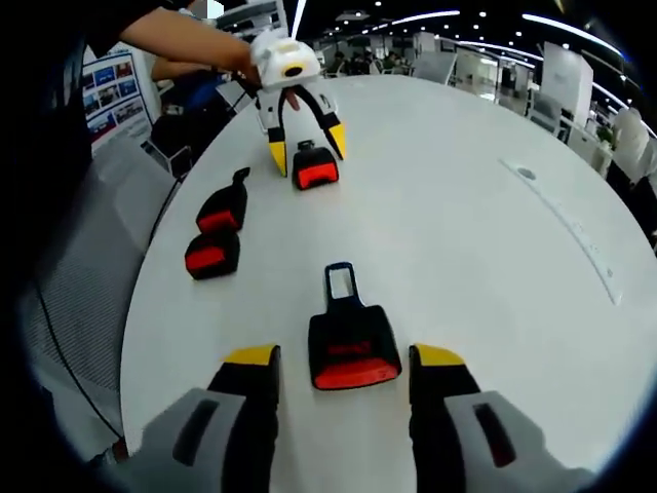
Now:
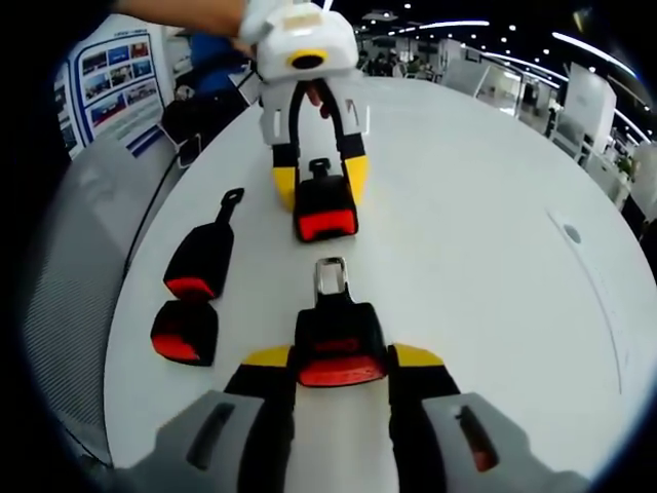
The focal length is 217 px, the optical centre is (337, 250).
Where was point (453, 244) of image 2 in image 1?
[411, 180]
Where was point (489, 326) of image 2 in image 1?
[446, 223]
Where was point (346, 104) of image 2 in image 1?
[320, 97]
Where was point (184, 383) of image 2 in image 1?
[208, 297]
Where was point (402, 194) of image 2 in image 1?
[372, 155]
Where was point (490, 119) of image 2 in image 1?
[457, 100]
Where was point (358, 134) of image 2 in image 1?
[332, 112]
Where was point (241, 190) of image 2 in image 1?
[248, 168]
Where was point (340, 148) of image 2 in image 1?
[322, 124]
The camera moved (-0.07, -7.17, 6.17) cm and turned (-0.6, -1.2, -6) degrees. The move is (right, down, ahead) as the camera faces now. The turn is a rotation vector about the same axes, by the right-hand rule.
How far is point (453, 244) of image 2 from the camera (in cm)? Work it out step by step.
Match in image 1: (411, 180)
Lens distortion: too large to triangulate
Depth ≈ 17.4 cm
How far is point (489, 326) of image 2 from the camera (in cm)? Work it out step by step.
Match in image 1: (446, 223)
Lens distortion: too large to triangulate
Depth ≈ 12.3 cm
